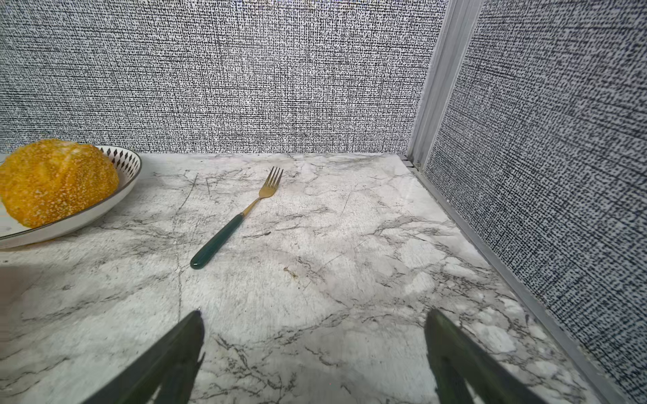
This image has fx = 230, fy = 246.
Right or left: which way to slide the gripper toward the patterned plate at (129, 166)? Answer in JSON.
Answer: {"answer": "left"}
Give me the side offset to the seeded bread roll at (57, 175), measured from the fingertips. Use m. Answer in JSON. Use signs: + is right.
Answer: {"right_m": -0.285}
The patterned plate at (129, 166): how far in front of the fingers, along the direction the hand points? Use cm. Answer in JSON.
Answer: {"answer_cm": 26.7}
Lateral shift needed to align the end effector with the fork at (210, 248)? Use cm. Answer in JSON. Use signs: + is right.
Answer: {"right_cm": -12.1}
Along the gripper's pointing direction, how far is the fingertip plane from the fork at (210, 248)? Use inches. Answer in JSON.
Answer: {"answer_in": 5.5}
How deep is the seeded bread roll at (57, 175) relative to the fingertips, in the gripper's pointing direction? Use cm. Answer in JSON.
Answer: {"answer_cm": 16.6}
